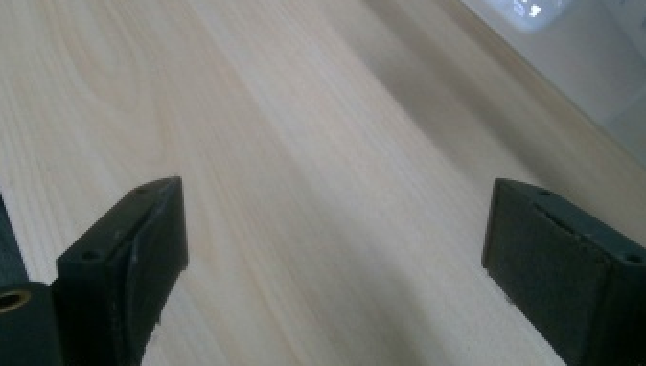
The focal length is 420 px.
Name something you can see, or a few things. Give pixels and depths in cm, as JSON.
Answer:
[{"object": "box wall", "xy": [560, 37], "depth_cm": 18.5}]

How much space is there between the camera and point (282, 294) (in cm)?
14.8

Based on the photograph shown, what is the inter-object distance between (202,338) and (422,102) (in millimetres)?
124

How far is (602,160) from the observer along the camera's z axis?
0.539 ft

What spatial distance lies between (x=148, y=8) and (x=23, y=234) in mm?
118

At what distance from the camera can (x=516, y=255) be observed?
91mm

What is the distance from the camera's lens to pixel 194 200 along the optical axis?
0.16m

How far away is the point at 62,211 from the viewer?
0.16m

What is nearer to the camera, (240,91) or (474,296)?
(474,296)

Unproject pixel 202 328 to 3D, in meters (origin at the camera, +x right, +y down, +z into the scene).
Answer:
(-0.042, 0.051, 0.144)

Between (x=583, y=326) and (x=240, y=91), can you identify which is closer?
(x=583, y=326)

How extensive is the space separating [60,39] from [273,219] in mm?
141

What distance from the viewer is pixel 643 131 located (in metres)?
0.17

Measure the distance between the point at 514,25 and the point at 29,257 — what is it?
0.608 ft

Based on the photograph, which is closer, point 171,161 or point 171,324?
point 171,324

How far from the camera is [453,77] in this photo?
0.586ft

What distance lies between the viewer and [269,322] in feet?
0.47

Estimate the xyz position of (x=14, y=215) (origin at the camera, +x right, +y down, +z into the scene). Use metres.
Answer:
(-0.124, 0.013, 0.159)
